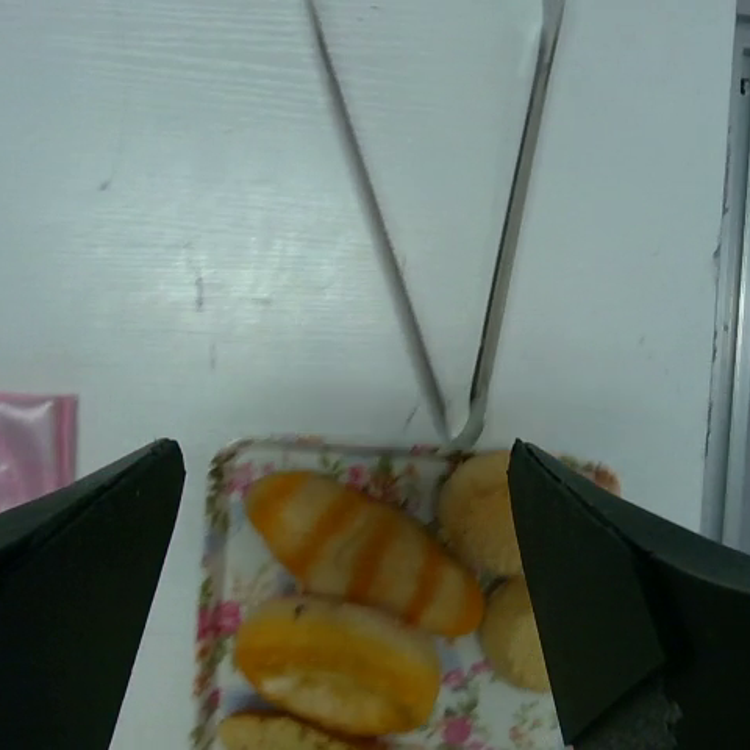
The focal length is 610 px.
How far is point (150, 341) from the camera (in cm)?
31.5
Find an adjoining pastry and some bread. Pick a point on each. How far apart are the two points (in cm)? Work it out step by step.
Adjoining pastry: at (511, 641), depth: about 29.8 cm
Bread: at (341, 664), depth: about 25.9 cm
Difference in the image plane: about 8.2 cm
Depth difference = 29.8 - 25.9 = 3.9 cm
Total distance = sqrt(difference in the image plane^2 + depth difference^2) = sqrt(8.2^2 + 3.9^2) = 9.1 cm
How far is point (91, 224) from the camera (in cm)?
30.9
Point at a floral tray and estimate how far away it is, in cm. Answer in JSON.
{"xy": [480, 714], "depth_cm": 33.6}
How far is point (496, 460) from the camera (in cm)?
29.5
